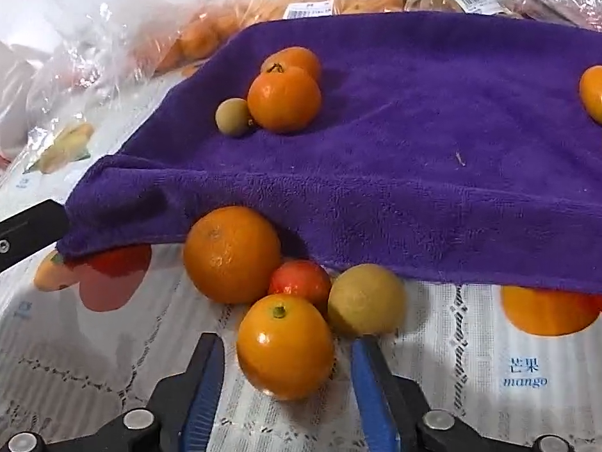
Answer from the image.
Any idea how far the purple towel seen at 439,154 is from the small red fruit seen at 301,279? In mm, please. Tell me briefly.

Around 105 mm, point to point.

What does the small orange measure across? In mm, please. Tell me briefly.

About 32 mm, judging by the image.

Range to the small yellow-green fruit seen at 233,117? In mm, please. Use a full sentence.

The small yellow-green fruit seen at 233,117 sits about 231 mm away.

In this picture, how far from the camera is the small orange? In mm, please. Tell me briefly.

111 mm, roughly.

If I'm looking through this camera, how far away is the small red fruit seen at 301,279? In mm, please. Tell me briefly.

Around 140 mm.

